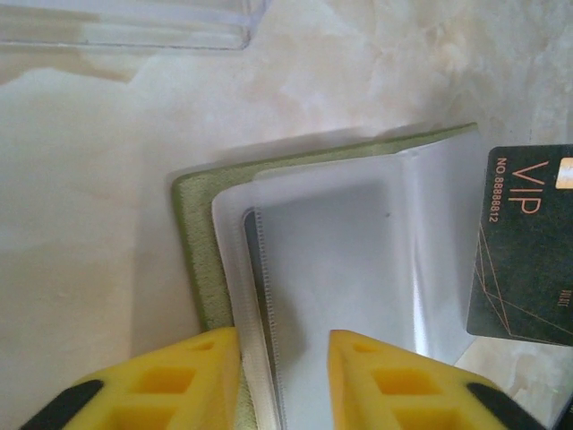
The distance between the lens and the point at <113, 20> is 7.5 centimeters.
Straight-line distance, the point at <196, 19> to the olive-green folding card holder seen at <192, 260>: 6.0 centimeters.
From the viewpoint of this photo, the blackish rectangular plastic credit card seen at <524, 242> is 13.0 centimeters away.
